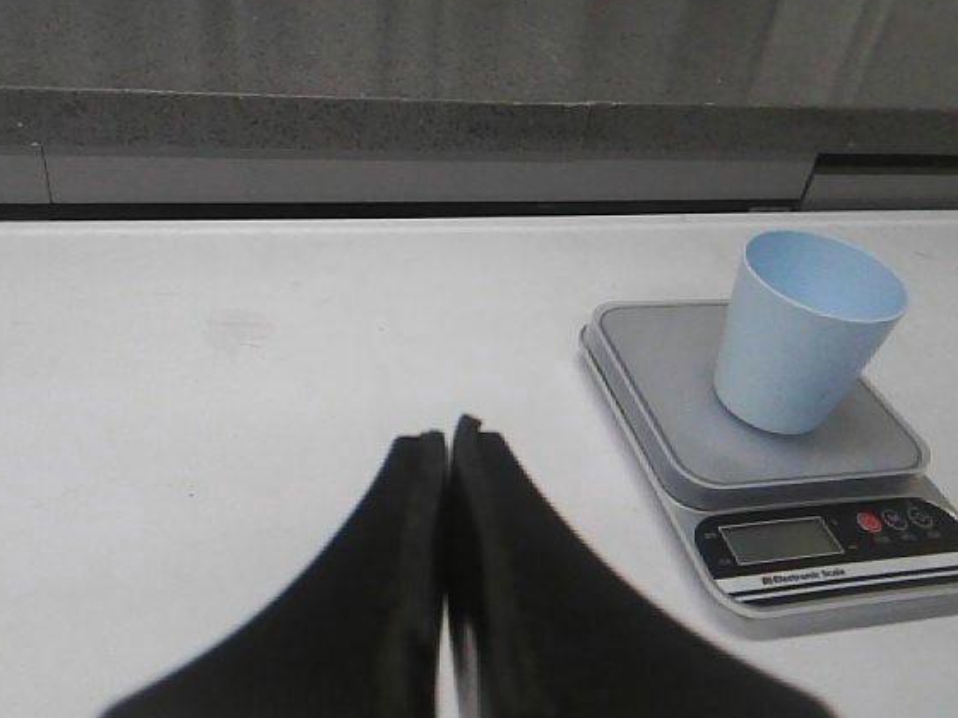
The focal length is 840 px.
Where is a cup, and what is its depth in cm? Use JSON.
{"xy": [833, 294], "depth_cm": 43.2}
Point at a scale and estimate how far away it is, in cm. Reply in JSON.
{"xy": [823, 520], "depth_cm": 40.4}
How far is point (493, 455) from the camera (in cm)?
11.4
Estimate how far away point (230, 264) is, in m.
0.563
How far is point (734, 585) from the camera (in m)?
0.369
